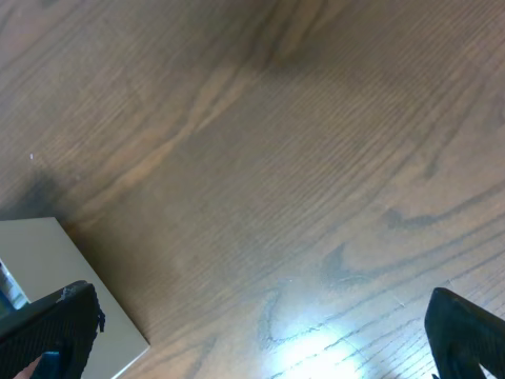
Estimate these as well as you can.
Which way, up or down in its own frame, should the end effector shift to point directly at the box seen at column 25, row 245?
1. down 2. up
1
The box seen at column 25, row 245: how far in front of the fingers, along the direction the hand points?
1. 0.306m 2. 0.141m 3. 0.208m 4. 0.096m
3
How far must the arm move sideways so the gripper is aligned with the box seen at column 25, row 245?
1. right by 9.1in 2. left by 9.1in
2
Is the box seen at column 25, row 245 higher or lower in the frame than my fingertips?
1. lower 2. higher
2
